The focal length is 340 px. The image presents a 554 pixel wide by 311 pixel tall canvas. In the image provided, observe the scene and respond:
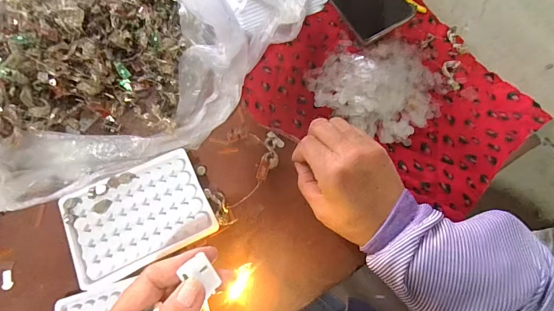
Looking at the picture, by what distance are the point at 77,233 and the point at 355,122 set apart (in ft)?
1.011

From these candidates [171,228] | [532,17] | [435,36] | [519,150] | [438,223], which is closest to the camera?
[438,223]

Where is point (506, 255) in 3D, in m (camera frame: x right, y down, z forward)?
(0.184, 0.080, 0.273)

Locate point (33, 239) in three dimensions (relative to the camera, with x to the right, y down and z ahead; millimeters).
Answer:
(-243, 83, 328)

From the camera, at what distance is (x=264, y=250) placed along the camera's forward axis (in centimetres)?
33.5

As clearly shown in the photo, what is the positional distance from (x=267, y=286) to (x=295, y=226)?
6.4 centimetres

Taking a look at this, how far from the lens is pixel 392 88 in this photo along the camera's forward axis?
1.324ft

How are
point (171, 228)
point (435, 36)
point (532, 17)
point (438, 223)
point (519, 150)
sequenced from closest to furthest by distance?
point (438, 223) → point (171, 228) → point (532, 17) → point (519, 150) → point (435, 36)

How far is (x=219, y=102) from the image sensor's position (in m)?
0.376

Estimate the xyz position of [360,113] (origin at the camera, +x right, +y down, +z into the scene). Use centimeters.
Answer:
(9.6, -4.8, 38.6)

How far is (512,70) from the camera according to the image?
15.74 inches

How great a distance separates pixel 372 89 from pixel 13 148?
0.389 metres

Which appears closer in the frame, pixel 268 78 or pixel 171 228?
pixel 171 228

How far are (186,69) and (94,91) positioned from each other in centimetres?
10.0

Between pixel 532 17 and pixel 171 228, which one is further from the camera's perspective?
pixel 532 17

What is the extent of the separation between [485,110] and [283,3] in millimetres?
275

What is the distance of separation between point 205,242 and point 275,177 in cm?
9.8

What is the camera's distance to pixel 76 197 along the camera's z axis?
0.326 meters

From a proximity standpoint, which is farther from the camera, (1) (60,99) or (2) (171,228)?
(1) (60,99)

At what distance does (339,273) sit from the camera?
0.325 metres

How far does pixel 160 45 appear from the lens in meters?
0.367

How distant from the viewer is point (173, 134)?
1.152ft

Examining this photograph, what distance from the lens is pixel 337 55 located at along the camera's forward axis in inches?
16.59
